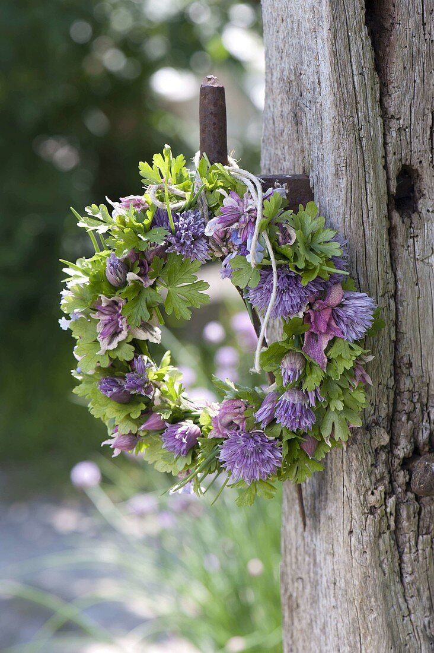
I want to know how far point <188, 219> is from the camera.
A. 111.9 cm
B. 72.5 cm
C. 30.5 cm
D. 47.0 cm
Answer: D
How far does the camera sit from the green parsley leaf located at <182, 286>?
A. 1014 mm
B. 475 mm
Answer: B
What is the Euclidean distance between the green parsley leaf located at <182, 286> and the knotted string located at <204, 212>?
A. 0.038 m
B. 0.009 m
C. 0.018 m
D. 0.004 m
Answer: A
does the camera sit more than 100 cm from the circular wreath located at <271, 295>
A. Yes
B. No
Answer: B
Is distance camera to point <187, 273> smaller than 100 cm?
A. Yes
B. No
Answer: A
